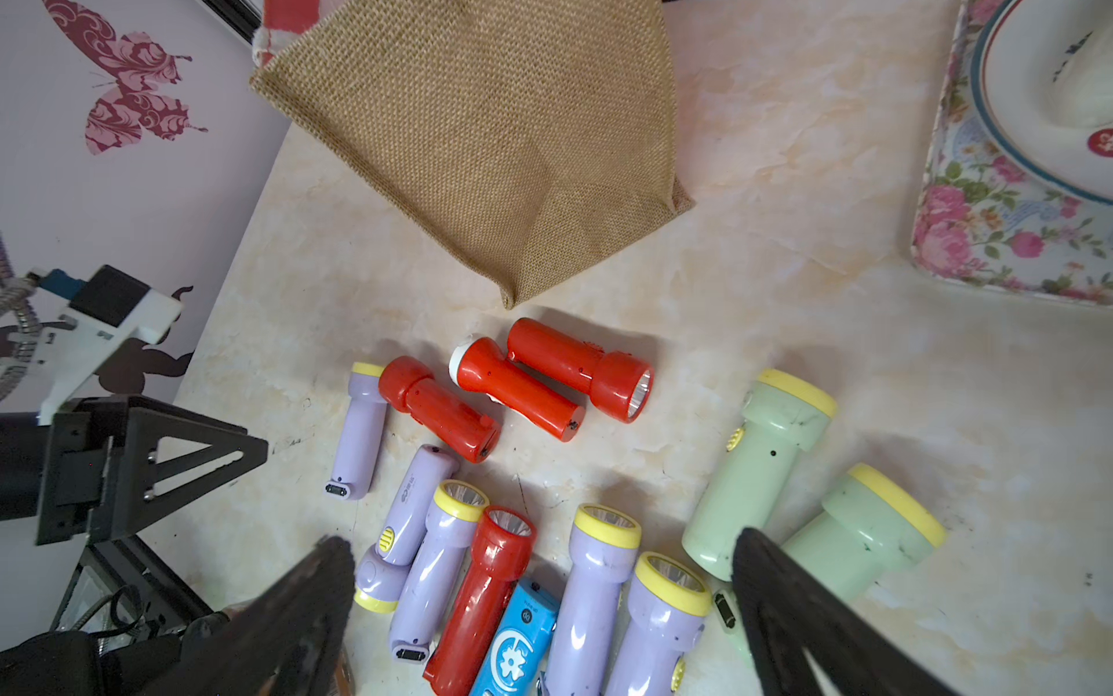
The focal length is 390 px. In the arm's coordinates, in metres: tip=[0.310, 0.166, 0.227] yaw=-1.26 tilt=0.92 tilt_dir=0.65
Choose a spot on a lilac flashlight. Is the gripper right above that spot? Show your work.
Lilac flashlight: pixel (670, 595)
Spot straight below the gripper: (665, 521)
Error right in the picture ≈ 0.005 m
Error up in the picture ≈ -0.036 m
Picture right, in the arm's axes = (cos(yaw), sin(yaw)) = (cos(-1.26), sin(-1.26)) = (0.306, -0.952)
Picture up, in the arm's axes = (-sin(yaw), cos(yaw)) = (0.952, 0.306)
Move = error right · picture right + error up · picture up = 0.005 · (0.306, -0.952) + (-0.036) · (0.952, 0.306) = (-0.033, -0.016) m
New position = tip + move = (0.310, 0.166) + (-0.033, -0.016) = (0.277, 0.150) m
Distance to move = √((-0.033)² + (-0.016)²) = 0.037 m
Lined up (within 0.02 m)? 0.037 ≥ 0.02, so no
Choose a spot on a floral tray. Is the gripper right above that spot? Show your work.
Floral tray: pixel (1003, 233)
Spot straight below the gripper: (665, 521)
Error right in the picture ≈ 0.227 m
Error up in the picture ≈ 0.160 m
Picture right, in the arm's axes = (cos(yaw), sin(yaw)) = (cos(-1.26), sin(-1.26)) = (0.306, -0.952)
Picture up, in the arm's axes = (-sin(yaw), cos(yaw)) = (0.952, 0.306)
Move = error right · picture right + error up · picture up = 0.227 · (0.306, -0.952) + 0.160 · (0.952, 0.306) = (0.222, -0.167) m
New position = tip + move = (0.310, 0.166) + (0.222, -0.167) = (0.532, -0.001) m
Distance to move = √(0.222² + (-0.167)²) = 0.278 m
Lined up (within 0.02 m)? 0.278 ≥ 0.02, so no
